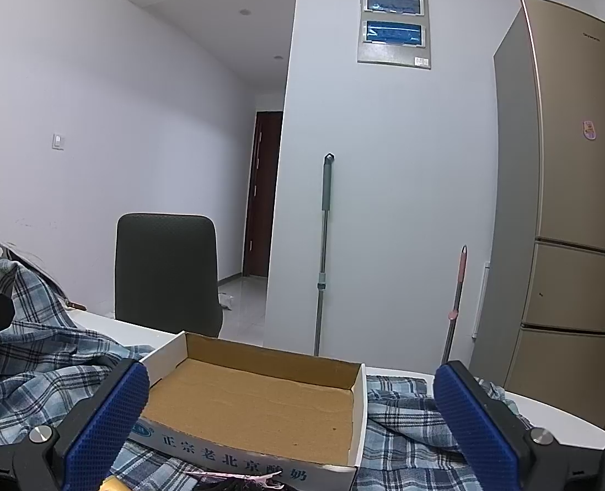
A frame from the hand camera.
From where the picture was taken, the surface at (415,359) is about 138 centimetres away.
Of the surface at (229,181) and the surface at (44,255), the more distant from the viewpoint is the surface at (229,181).
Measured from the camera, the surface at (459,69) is 124 centimetres away.
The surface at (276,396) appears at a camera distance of 37 centimetres.
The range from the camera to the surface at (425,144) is 131 centimetres.
